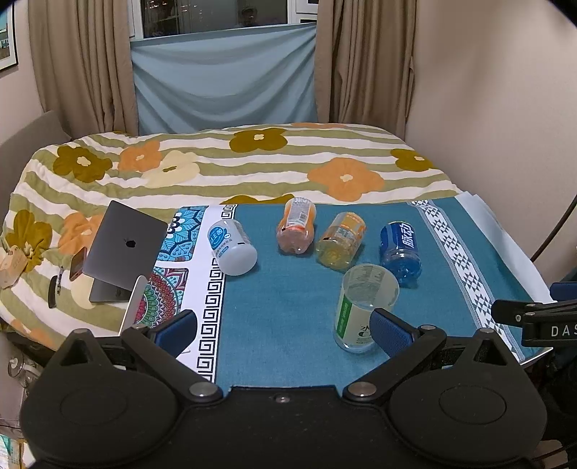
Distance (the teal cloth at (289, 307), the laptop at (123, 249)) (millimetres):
501
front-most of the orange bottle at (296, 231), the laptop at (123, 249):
orange bottle
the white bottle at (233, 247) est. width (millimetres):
56
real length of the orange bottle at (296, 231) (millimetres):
97
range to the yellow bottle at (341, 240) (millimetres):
379
